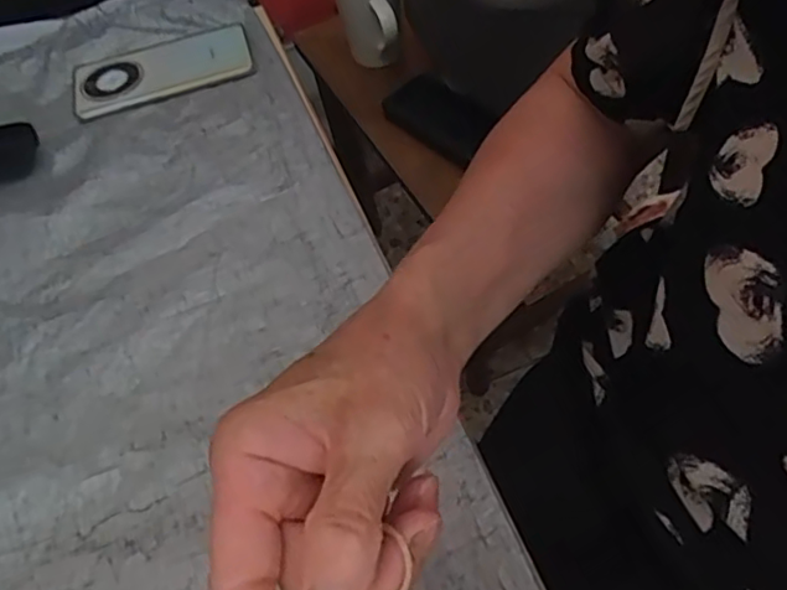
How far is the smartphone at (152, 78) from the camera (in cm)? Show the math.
Edge pixels: (73, 96), (249, 46)
Actual size across the line of sight: about 17.2 cm
Size in pixels = sqrt((249 - 73)^2 + (96 - 46)^2) = 183 px
Focal length: about 700 px
Depth = focal length * actual size / size in pixels = 700 * 17.2 / 183 = 65.8 cm
